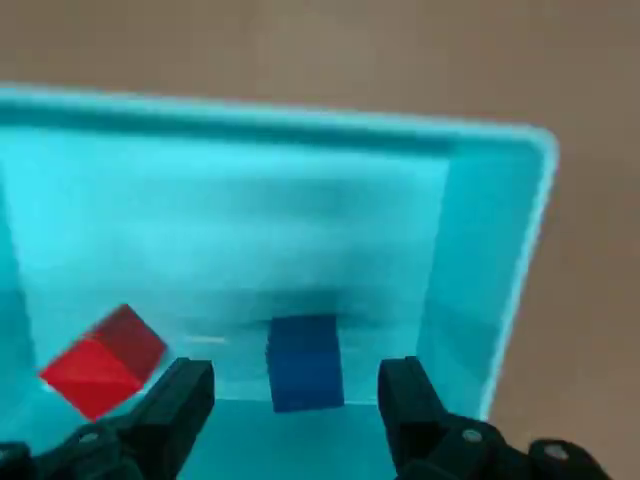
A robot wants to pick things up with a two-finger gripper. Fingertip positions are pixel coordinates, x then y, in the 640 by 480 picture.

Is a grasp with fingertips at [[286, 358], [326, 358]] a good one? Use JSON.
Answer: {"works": false, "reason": "too_narrow"}

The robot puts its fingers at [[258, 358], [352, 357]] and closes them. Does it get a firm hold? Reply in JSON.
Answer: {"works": true}

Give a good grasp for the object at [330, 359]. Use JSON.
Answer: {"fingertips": [[257, 362], [354, 354]]}

